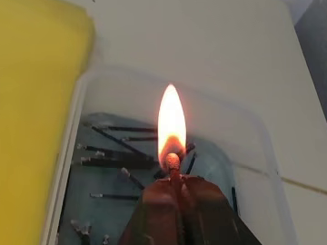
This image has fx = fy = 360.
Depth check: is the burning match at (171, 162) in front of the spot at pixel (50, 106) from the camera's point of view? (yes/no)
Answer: Yes.
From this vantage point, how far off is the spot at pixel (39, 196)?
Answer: 205 mm.
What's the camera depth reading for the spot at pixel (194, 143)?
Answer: 282 mm.
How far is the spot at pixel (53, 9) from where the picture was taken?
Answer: 328 mm.
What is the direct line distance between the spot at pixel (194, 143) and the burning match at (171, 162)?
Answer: 175 mm.
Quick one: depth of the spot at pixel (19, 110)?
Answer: 240 mm.
